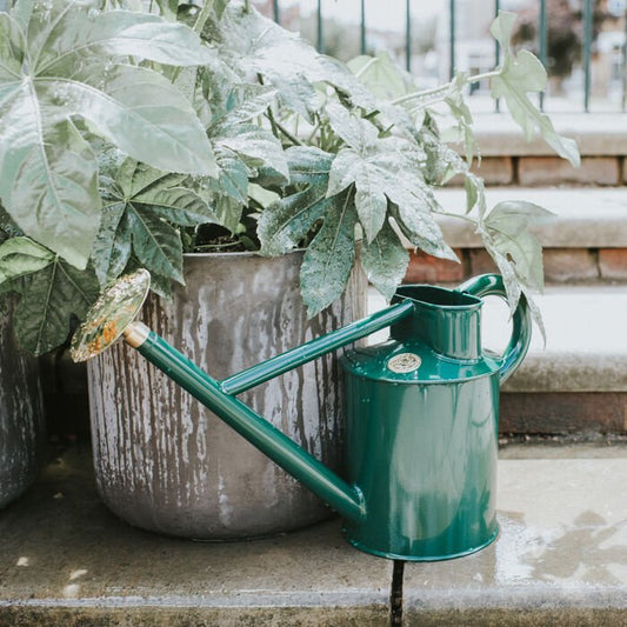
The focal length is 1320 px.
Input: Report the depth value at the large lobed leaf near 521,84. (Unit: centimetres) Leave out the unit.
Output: 156.4
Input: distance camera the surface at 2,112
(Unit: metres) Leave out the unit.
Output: 1.184
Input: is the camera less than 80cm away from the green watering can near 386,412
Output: no
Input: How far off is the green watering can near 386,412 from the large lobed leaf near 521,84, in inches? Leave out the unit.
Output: 17.1
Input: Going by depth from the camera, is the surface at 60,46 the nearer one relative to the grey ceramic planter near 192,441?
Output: yes
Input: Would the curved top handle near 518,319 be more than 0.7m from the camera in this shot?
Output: yes
